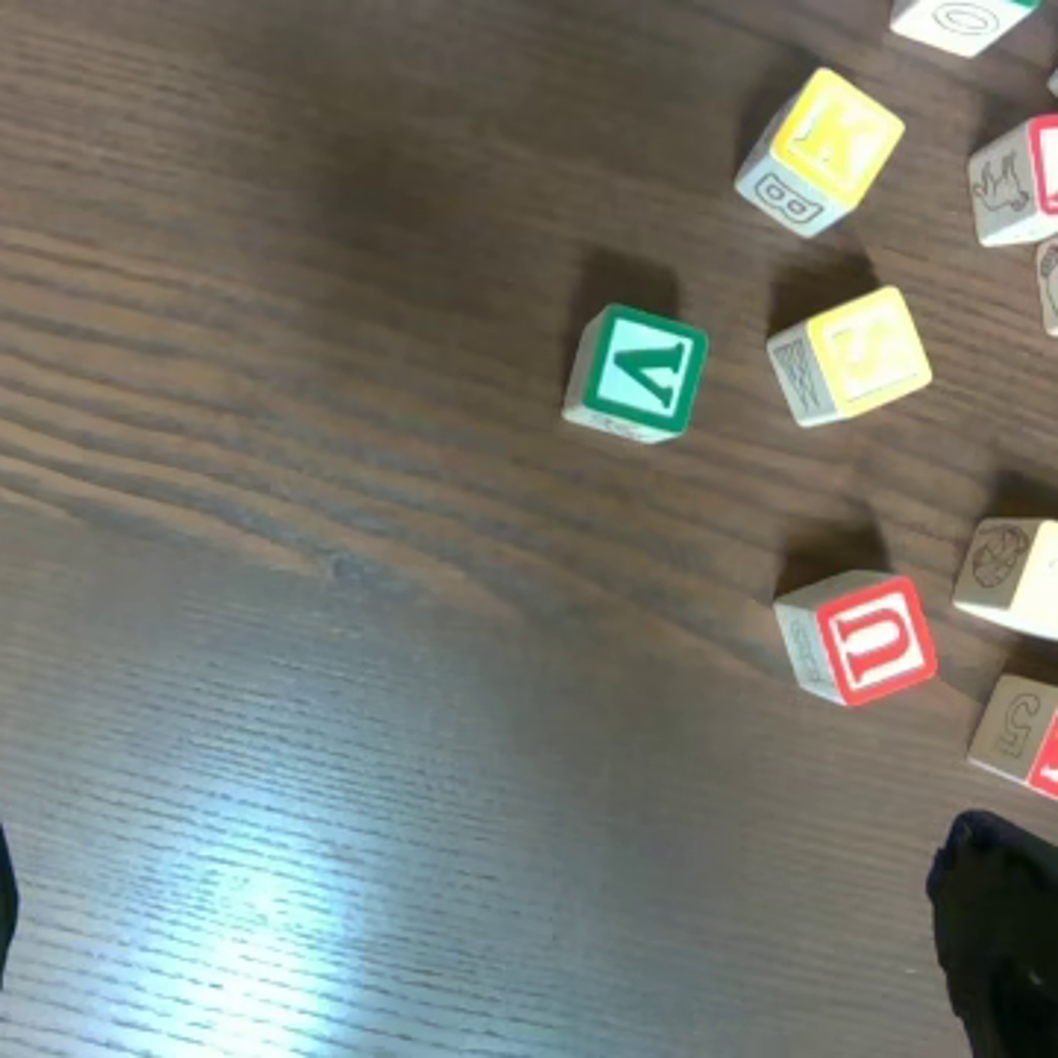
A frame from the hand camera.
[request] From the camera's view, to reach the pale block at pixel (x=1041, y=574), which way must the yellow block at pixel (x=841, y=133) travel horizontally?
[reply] right
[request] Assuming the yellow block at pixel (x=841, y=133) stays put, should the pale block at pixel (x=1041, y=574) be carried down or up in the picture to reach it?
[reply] up
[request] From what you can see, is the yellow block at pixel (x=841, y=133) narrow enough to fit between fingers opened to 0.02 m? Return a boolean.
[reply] false
